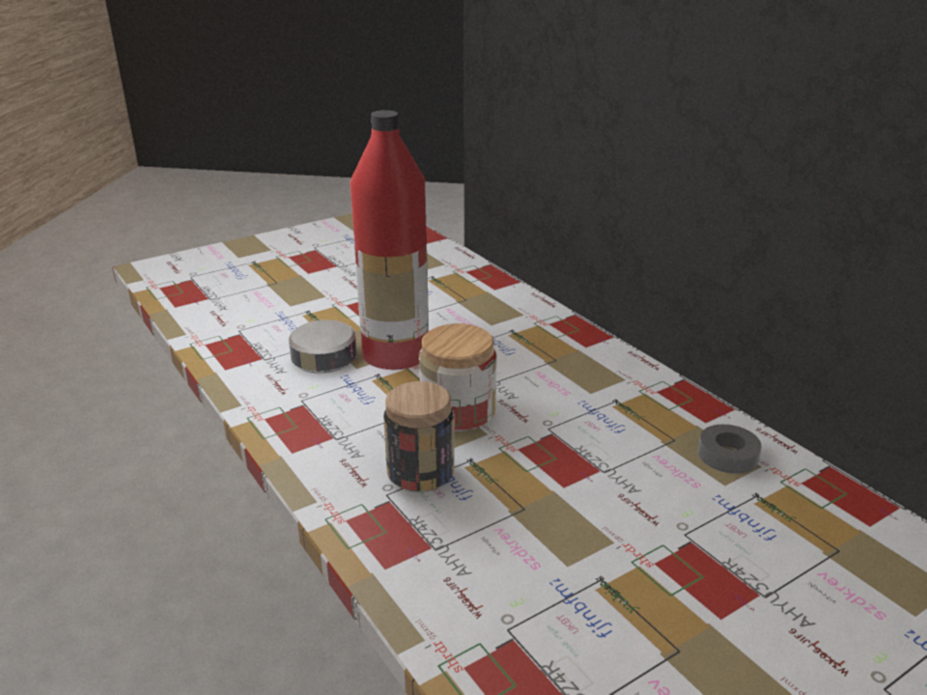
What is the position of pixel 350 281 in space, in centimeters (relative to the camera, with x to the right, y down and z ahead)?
(-17.4, -10.1, 129.5)

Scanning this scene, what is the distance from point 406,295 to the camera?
3.348 ft

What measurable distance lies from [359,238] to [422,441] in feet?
0.96

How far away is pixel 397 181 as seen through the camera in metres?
0.95

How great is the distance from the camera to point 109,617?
74.60 inches

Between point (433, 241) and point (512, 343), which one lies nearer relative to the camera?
point (512, 343)

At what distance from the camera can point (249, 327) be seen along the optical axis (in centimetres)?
116.6

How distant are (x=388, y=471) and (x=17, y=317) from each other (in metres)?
2.79

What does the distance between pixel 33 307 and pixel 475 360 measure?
2.85 meters

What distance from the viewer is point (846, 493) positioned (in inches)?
33.72

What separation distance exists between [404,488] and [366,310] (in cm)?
27.1

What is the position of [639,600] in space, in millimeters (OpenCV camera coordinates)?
(153, 220, 733)

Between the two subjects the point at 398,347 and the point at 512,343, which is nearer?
the point at 398,347

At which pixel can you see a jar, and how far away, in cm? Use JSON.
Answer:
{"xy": [419, 436], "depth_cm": 81.9}

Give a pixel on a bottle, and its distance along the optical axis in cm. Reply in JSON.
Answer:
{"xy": [390, 248], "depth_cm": 98.5}

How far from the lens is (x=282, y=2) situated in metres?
4.15

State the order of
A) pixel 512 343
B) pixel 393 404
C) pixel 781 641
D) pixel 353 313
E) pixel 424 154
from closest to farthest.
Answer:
pixel 781 641, pixel 393 404, pixel 512 343, pixel 353 313, pixel 424 154

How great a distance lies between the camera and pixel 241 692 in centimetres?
172.2

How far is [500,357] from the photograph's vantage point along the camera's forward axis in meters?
1.09
